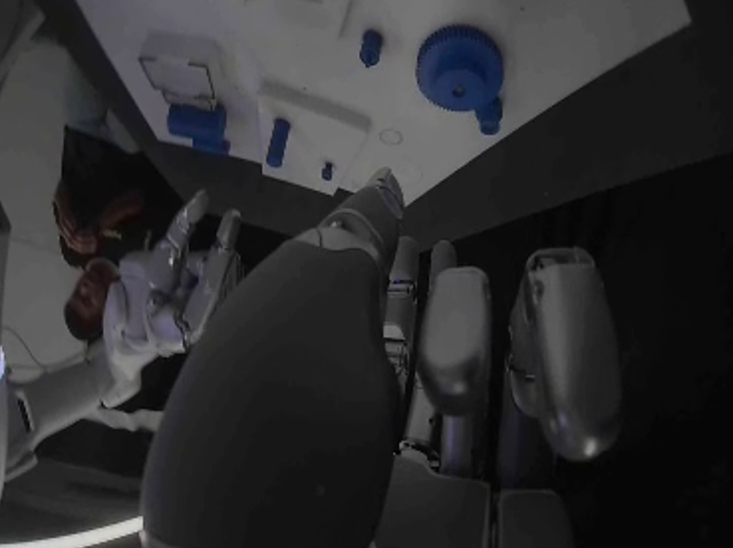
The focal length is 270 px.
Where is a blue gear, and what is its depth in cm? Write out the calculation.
Location: (457, 68)
Endpoints: (460, 26), (460, 110)
Apparent size = 110 − 26 = 84 px
Physical size ≈ 4.7 cm
Depth = focal length × physical size / apparent size = 270 × 4.7 / 84 = 15.1 cm
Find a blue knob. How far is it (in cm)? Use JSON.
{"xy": [279, 137], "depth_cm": 23.2}
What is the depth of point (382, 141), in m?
0.264
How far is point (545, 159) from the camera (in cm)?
21.0
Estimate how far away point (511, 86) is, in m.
0.154
